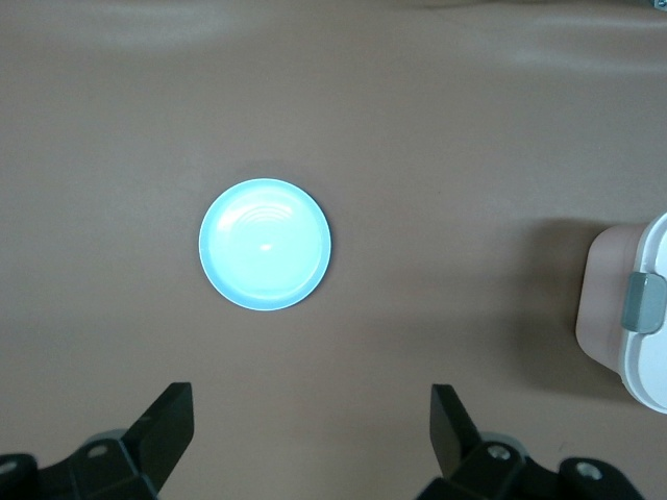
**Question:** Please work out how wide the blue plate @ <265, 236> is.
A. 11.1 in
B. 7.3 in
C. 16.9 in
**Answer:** B. 7.3 in

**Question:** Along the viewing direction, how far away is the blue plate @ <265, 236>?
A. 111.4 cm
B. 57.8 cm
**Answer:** B. 57.8 cm

